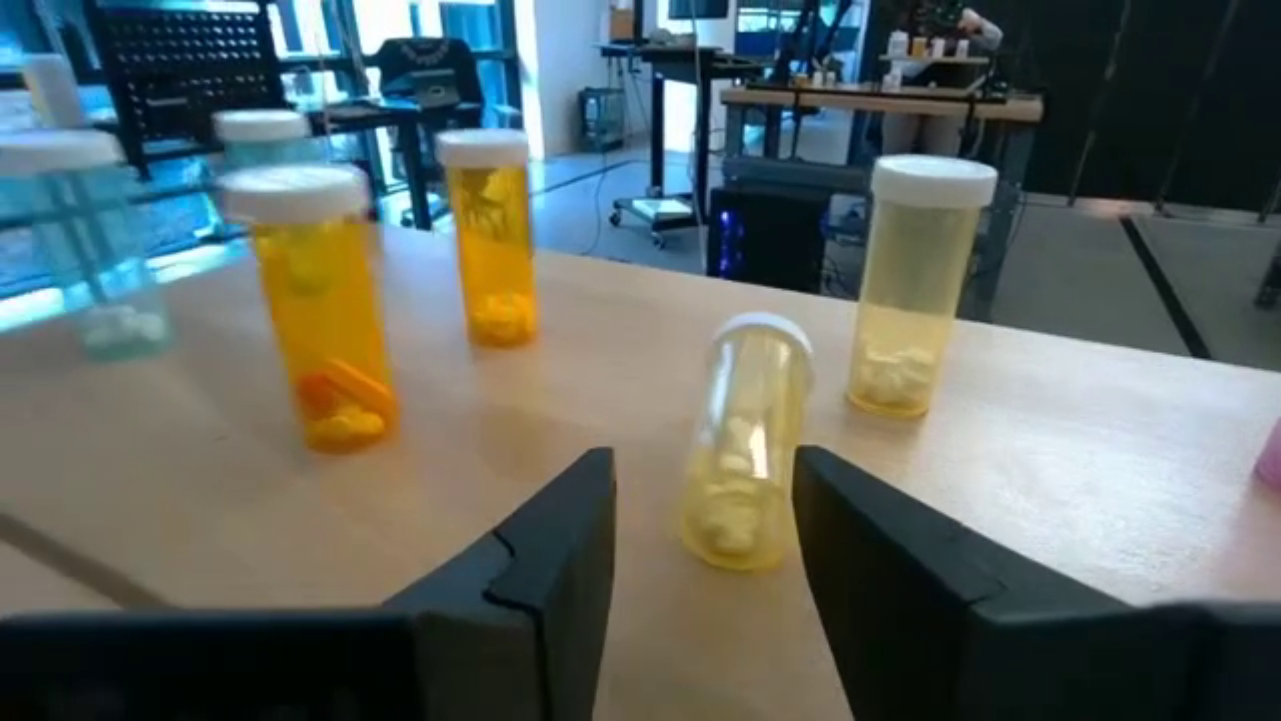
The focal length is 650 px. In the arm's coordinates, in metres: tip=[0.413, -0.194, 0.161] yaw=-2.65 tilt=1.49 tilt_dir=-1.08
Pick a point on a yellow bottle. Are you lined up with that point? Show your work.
Yellow bottle: at (931, 191)
Spot straight below the gripper: (711, 579)
Offset right in the picture ≈ 0.052 m
Offset up in the picture ≈ 0.052 m
Picture right, in the arm's axes = (cos(yaw), sin(yaw)) = (cos(-2.65), sin(-2.65)) = (-0.882, -0.472)
Picture up, in the arm's axes = (-sin(yaw), cos(yaw)) = (0.472, -0.882)
Move = offset right * picture right + offset up * picture up = 0.052 * (-0.882, -0.472) + 0.052 * (0.472, -0.882) = (-0.021, -0.070) m
Target = tip + move = (0.413, -0.194) + (-0.021, -0.070) = (0.392, -0.264) m
Distance to move = sqrt((-0.021)^2 + (-0.070)^2) = 0.073 m
Lined up (within 0.02 m)? 0.073 >= 0.02, so no
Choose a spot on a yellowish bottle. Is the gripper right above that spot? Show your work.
Yellowish bottle: at (483, 157)
Spot straight below the gripper: (711, 579)
Offset right in the picture ≈ -0.056 m
Offset up in the picture ≈ 0.091 m
Picture right, in the arm's axes = (cos(yaw), sin(yaw)) = (cos(-2.65), sin(-2.65)) = (-0.882, -0.472)
Picture up, in the arm's axes = (-sin(yaw), cos(yaw)) = (0.472, -0.882)
Move = offset right * picture right + offset up * picture up = -0.056 * (-0.882, -0.472) + 0.091 * (0.472, -0.882) = (0.092, -0.054) m
Target = tip + move = (0.413, -0.194) + (0.092, -0.054) = (0.505, -0.248) m
Distance to move = sqrt(0.092^2 + (-0.054)^2) = 0.107 m
Lined up (within 0.02 m)? 0.107 >= 0.02, so no
